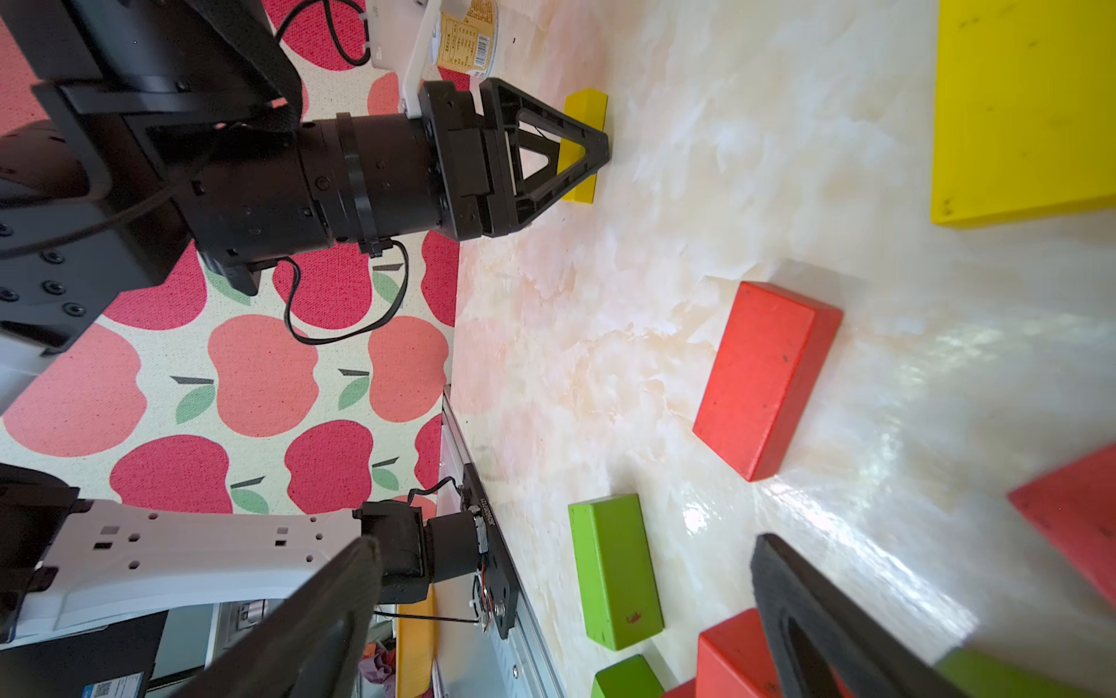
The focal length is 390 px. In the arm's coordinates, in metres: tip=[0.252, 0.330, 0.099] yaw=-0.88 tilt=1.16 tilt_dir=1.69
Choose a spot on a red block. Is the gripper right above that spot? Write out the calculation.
Red block: pixel (780, 330)
Spot straight below the gripper: (791, 502)
Error right in the image ~ 0.009 m (measured in the arm's xy plane; from this camera angle, the point appears left of the landing spot)
Error up in the image ~ 0.055 m
Image right, in the arm's axes = (cos(yaw), sin(yaw)) = (cos(-0.88), sin(-0.88)) = (0.637, -0.771)
Image up, in the arm's axes = (-sin(yaw), cos(yaw)) = (0.771, 0.637)
Move = error right * image right + error up * image up = 0.009 * (0.637, -0.771) + 0.055 * (0.771, 0.637) = (0.048, 0.028) m
Target = tip + move = (0.252, 0.330) + (0.048, 0.028) = (0.300, 0.358) m
Length of the move = sqrt(0.048**2 + 0.028**2) = 0.056 m
Lined up (within 0.02 m)? 0.056 >= 0.02, so no
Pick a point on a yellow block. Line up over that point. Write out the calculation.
Yellow block: pixel (1001, 45)
Spot straight below the gripper: (791, 502)
Error right in the image ~ 0.059 m
Error up in the image ~ 0.108 m
Image right, in the arm's axes = (cos(yaw), sin(yaw)) = (cos(-0.88), sin(-0.88)) = (0.637, -0.771)
Image up, in the arm's axes = (-sin(yaw), cos(yaw)) = (0.771, 0.637)
Move = error right * image right + error up * image up = 0.059 * (0.637, -0.771) + 0.108 * (0.771, 0.637) = (0.121, 0.023) m
Target = tip + move = (0.252, 0.330) + (0.121, 0.023) = (0.373, 0.353) m
Length of the move = sqrt(0.121**2 + 0.023**2) = 0.123 m
Lined up before moving (within 0.02 m)? 0.123 >= 0.02, so no
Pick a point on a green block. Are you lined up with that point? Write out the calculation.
Green block: pixel (622, 609)
Spot straight below the gripper: (791, 502)
Error right in the image ~ -0.072 m
Error up in the image ~ -0.065 m
Image right, in the arm's axes = (cos(yaw), sin(yaw)) = (cos(-0.88), sin(-0.88)) = (0.637, -0.771)
Image up, in the arm's axes = (-sin(yaw), cos(yaw)) = (0.771, 0.637)
Move = error right * image right + error up * image up = -0.072 * (0.637, -0.771) + (-0.065) * (0.771, 0.637) = (-0.096, 0.014) m
Target = tip + move = (0.252, 0.330) + (-0.096, 0.014) = (0.156, 0.344) m
Length of the move = sqrt((-0.096)**2 + 0.014**2) = 0.097 m
Lined up (within 0.02 m)? 0.097 >= 0.02, so no
